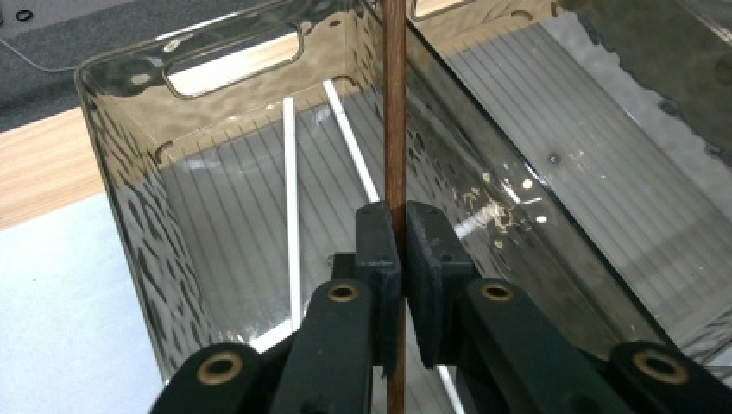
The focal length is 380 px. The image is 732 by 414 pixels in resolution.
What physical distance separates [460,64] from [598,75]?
0.105 meters

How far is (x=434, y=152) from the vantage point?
0.226m

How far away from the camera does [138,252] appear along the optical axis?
0.499ft

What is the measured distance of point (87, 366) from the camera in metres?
0.196

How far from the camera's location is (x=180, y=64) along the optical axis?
8.34 inches

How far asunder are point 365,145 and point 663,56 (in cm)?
20.0

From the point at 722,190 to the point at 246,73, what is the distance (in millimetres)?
317

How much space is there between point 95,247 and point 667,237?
0.353 metres

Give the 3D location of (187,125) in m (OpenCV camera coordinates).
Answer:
(-0.119, -0.055, 0.248)

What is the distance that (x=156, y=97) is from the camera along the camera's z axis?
0.220m

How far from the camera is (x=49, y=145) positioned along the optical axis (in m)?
0.264

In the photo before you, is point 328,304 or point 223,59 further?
point 223,59

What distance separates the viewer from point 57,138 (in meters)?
0.266

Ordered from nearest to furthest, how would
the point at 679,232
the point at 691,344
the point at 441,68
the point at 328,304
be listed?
the point at 328,304 < the point at 441,68 < the point at 691,344 < the point at 679,232

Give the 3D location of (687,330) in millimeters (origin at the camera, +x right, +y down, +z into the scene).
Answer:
(184, 70, 213)

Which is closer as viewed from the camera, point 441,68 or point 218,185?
point 441,68

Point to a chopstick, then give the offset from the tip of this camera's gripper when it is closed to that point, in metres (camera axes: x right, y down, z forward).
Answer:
(396, 102), offset (-0.002, -0.032, -0.025)

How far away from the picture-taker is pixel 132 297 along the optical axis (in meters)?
0.211
